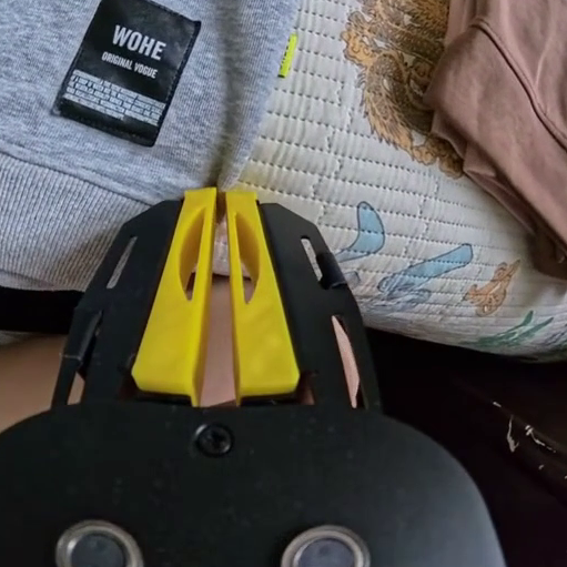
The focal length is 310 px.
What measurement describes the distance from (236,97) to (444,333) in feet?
1.137

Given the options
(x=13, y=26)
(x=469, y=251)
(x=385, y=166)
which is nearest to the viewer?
(x=13, y=26)

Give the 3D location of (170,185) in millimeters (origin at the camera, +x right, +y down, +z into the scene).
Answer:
(-63, -54, 161)

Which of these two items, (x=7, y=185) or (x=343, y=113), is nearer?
(x=7, y=185)

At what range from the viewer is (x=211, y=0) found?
133 millimetres

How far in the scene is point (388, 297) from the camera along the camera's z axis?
0.900 ft

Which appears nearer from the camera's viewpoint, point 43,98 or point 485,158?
point 43,98

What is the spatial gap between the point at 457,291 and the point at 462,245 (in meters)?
0.049

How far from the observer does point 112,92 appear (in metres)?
0.130

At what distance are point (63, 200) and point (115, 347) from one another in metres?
0.115

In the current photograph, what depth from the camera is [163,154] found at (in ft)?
0.509

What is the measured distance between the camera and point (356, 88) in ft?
0.604

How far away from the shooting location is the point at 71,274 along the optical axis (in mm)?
152

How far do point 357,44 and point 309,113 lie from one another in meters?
0.068

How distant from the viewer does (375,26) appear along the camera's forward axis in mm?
176

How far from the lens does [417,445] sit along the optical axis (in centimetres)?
5.8

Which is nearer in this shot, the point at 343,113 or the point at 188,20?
the point at 188,20

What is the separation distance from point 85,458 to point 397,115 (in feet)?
0.806

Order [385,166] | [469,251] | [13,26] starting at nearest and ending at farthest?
[13,26] → [385,166] → [469,251]

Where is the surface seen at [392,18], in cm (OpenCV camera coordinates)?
(9.7, -19.1, 17.9)

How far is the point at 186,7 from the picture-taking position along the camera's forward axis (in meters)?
0.130

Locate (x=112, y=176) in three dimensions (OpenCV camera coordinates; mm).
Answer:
(-90, -54, 142)
